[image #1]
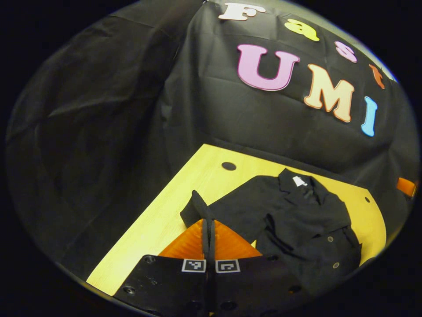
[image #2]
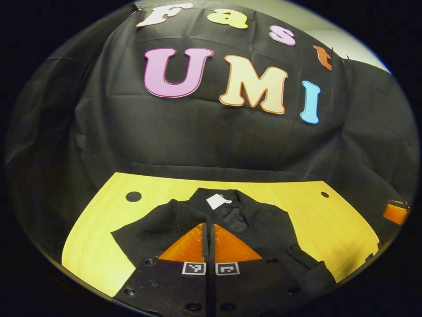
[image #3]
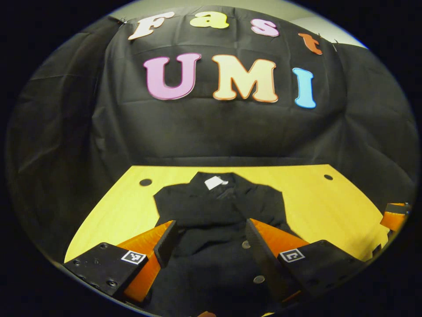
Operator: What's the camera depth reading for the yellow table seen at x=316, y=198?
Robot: 0.376 m
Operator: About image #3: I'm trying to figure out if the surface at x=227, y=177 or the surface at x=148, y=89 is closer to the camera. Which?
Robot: the surface at x=227, y=177
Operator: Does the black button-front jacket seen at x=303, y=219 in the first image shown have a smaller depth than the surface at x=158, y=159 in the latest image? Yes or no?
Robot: yes
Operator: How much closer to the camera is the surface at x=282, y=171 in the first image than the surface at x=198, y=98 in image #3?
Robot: 0.163 m
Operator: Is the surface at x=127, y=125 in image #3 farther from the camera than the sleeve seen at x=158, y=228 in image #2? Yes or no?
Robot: yes
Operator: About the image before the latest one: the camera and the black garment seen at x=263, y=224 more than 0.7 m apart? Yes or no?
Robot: no
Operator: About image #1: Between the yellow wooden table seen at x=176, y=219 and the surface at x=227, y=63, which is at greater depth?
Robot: the surface at x=227, y=63
